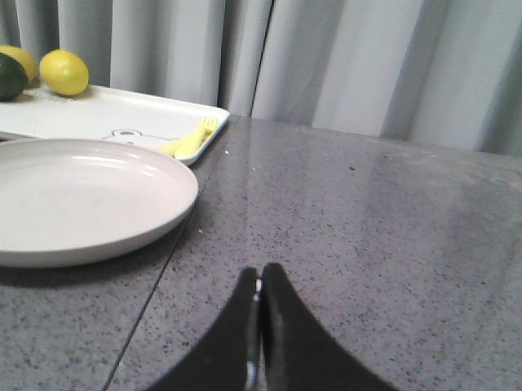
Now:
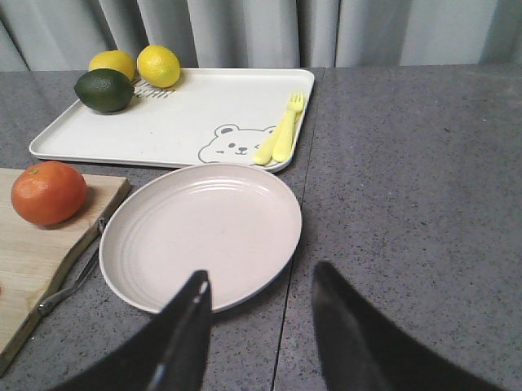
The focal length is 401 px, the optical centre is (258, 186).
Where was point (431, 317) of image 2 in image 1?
[337, 300]
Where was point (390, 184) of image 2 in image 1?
[297, 194]
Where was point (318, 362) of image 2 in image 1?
[192, 334]
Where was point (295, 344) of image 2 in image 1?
[164, 314]
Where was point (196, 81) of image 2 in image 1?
[103, 98]
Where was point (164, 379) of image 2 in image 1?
on the gripper
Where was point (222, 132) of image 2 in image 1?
[121, 133]
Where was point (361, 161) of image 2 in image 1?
[269, 176]
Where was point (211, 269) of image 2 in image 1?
[68, 234]
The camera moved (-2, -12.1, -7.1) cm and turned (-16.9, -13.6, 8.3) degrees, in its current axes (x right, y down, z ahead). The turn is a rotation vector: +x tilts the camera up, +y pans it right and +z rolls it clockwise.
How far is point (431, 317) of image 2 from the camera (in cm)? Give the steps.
Same point in image 1: (337, 300)
Lens distortion: small
With the camera's turn undone = (337, 300) rotated by (16.9, 13.6, -8.3) degrees = (446, 163)
Parallax in y = 163 - 317 = -154 px
Pixels from centre = 163 - 186 = -23 px
Depth = (focal length · move down - pixels from centre · move ahead) / parallax = (401 · (-12.1) - (-23) · (-7.1)) / (-154) = (-4852.1 - 163.3) / (-154) = -5015.4 / (-154) = 32.6 cm
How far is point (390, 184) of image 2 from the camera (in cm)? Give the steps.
Same point in image 1: (297, 194)
Lens distortion: small
With the camera's turn undone = (297, 194) rotated by (16.9, 13.6, -8.3) degrees = (393, 56)
Parallax in y = 56 - 184 = -128 px
Pixels from centre = 56 - 186 = -130 px
Depth = (focal length · move down - pixels from centre · move ahead) / parallax = (401 · (-12.1) - (-130) · (-7.1)) / (-128) = (-4852.1 - 923) / (-128) = -5775.1 / (-128) = 45.1 cm
